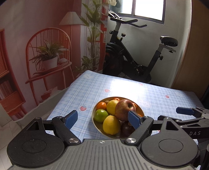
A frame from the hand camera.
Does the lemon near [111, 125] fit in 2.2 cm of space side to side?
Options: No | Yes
No
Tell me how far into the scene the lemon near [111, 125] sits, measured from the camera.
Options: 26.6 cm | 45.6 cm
26.6 cm
